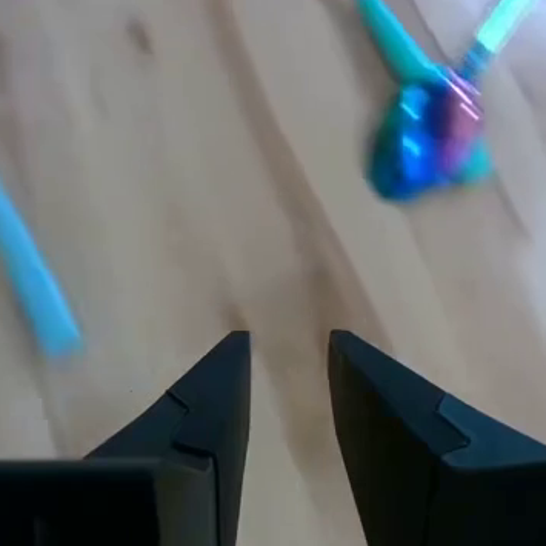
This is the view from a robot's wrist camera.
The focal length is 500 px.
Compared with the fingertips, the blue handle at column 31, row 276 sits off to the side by 102 mm left.
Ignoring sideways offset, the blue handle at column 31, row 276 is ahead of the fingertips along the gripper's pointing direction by 95 mm.
